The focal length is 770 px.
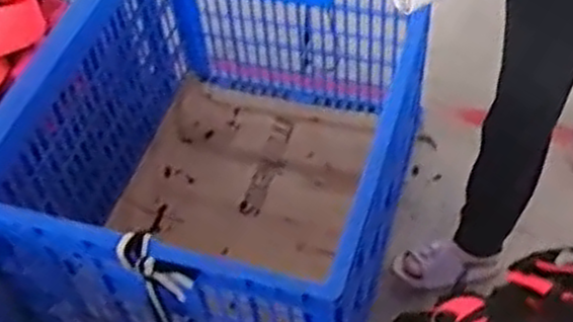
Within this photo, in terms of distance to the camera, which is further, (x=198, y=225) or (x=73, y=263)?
(x=198, y=225)

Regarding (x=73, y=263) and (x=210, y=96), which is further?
(x=210, y=96)

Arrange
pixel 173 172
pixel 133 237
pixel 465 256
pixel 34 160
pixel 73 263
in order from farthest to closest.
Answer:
pixel 173 172 > pixel 465 256 > pixel 34 160 > pixel 73 263 > pixel 133 237

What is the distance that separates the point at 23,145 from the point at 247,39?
68.6 cm

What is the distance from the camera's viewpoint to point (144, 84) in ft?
5.596

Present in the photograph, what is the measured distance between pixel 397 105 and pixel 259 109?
0.644 meters

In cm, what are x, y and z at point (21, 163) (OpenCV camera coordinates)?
(-43.4, 0.4, 128.0)

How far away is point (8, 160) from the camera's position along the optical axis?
1239mm

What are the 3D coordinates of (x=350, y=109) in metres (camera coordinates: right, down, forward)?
(0.157, -0.125, 1.874)

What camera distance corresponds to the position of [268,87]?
1900 mm

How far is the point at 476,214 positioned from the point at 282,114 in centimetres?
54.0

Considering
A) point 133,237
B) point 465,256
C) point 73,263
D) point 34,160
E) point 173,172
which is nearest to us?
point 133,237

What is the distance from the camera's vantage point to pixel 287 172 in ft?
5.726

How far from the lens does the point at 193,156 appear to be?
69.41 inches

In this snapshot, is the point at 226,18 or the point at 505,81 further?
the point at 226,18

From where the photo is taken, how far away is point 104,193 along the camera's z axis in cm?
166.1

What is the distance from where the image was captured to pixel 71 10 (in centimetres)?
141.1

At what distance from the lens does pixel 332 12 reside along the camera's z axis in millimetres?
1701

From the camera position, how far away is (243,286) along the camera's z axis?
1.087 m

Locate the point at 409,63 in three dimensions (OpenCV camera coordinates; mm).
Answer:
(207, -165, 1292)

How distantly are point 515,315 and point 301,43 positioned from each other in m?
1.026

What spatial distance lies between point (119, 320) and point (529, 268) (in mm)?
745

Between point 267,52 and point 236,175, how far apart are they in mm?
317
